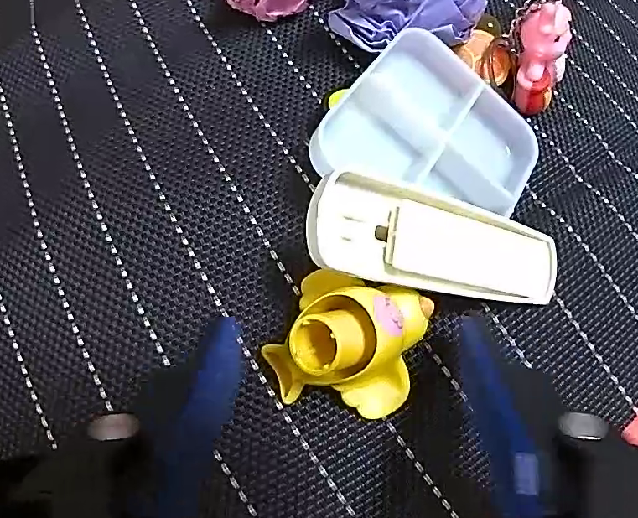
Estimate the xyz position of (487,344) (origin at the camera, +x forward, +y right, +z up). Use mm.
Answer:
(105, 36, -19)

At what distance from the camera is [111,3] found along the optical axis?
0.175m

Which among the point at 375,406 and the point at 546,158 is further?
the point at 546,158

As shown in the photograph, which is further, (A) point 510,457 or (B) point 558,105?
(B) point 558,105

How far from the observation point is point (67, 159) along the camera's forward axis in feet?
0.497

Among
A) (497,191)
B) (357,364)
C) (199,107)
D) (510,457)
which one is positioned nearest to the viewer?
(510,457)

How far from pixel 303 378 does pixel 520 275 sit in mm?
63

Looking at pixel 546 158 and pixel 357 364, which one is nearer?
pixel 357 364

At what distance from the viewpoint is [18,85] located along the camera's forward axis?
0.525ft

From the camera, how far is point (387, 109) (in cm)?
13.4

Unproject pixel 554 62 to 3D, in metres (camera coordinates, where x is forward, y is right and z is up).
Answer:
(0.153, 0.080, 0.065)

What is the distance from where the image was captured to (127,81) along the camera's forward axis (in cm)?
16.4

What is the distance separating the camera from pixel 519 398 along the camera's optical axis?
0.286ft

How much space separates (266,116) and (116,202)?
5.5 cm

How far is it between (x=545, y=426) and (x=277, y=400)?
0.224ft

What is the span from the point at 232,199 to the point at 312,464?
0.253 ft

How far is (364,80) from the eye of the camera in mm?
131

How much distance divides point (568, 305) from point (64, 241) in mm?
150

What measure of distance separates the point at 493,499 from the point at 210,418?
0.076 metres

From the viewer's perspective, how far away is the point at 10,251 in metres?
0.139

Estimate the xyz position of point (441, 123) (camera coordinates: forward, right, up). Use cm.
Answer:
(14.0, 3.5, 3.8)

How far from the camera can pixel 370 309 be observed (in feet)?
0.355

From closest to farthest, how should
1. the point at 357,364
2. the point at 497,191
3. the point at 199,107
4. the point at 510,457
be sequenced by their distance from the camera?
the point at 510,457 → the point at 357,364 → the point at 497,191 → the point at 199,107
